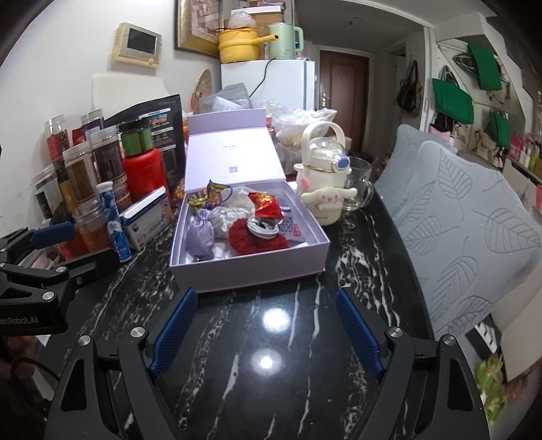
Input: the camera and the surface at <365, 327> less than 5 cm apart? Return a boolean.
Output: false
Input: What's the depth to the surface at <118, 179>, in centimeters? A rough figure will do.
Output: Around 32 cm.
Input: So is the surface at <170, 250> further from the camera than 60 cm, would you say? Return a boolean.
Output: false
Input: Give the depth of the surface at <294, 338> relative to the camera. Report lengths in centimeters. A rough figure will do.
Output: About 23 cm.
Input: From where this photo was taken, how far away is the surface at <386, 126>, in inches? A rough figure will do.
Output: It's about 96 in away.
